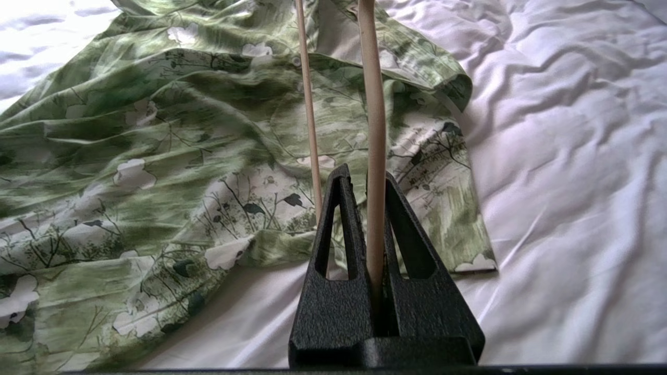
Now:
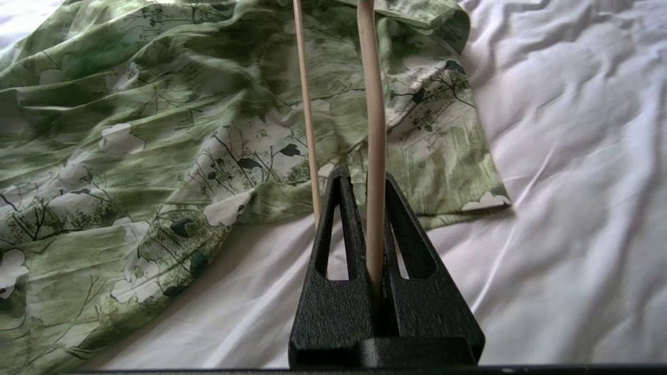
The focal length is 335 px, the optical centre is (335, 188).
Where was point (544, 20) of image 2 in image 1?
[543, 83]
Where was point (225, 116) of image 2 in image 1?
[234, 163]
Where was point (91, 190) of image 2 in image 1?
[103, 223]
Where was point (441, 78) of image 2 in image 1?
[438, 141]
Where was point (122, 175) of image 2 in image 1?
[132, 209]
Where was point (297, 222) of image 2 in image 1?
[291, 269]
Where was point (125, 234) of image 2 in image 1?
[131, 267]
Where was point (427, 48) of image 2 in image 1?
[428, 105]
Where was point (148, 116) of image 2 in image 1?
[161, 153]
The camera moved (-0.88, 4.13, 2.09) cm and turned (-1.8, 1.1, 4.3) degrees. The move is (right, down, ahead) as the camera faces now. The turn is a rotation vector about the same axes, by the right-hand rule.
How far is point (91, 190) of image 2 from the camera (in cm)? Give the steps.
Match in image 1: (103, 223)
Lens distortion: small
With the camera's turn undone = (103, 223) rotated by (1.8, -1.1, -4.3) degrees = (97, 230)
Disparity in y = 230 - 190 = 40 px
Pixels from centre = 230 - 188 = 42 px
Depth = (focal length × move down - pixels from centre × move ahead) / disparity = (335 × 4.13 - 42 × 2.09) / 40 = (1383.55 - 87.78) / 40 = 1295.77 / 40 = 32.4 cm
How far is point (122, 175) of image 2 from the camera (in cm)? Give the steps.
Match in image 1: (132, 209)
Lens distortion: small
With the camera's turn undone = (132, 209) rotated by (1.8, -1.1, -4.3) degrees = (125, 214)
Disparity in y = 214 - 175 = 39 px
Pixels from centre = 214 - 188 = 26 px
Depth = (focal length × move down - pixels from centre × move ahead) / disparity = (335 × 4.13 - 26 × 2.09) / 39 = (1383.55 - 54.34) / 39 = 1329.21 / 39 = 34.1 cm
